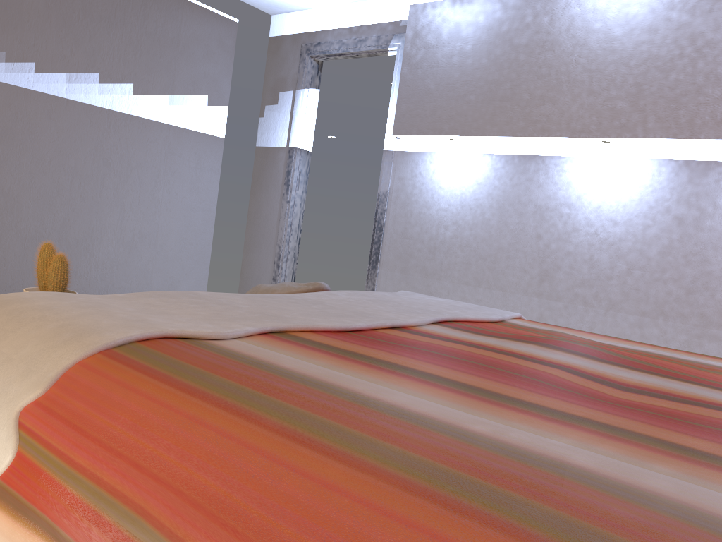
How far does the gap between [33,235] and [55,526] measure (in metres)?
3.52

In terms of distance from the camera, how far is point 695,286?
315 cm

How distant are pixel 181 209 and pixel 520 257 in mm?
2531

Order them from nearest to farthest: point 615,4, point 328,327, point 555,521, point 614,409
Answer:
1. point 555,521
2. point 614,409
3. point 328,327
4. point 615,4

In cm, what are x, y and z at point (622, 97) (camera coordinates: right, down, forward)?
(133, -88, 318)

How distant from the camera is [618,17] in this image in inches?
126

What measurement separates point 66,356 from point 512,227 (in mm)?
3106

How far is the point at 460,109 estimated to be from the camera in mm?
3758

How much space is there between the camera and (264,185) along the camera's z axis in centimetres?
512

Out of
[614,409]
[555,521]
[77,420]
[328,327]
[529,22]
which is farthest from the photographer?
[529,22]

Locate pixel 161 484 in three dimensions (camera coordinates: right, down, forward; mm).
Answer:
(-241, 257, 753)

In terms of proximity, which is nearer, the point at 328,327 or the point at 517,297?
the point at 328,327

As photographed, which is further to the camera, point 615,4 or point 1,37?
point 1,37

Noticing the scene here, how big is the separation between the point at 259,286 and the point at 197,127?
2843 mm

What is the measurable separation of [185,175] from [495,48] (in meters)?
2.42

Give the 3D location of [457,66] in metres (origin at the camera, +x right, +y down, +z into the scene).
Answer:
(0.59, -1.23, 3.78)

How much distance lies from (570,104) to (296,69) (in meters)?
2.38

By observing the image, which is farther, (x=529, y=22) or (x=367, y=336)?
(x=529, y=22)

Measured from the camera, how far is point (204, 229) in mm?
4898

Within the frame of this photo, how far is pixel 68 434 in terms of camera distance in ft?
2.88

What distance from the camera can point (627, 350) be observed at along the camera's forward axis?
182 cm

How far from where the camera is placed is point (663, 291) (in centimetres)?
324

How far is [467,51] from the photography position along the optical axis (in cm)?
374
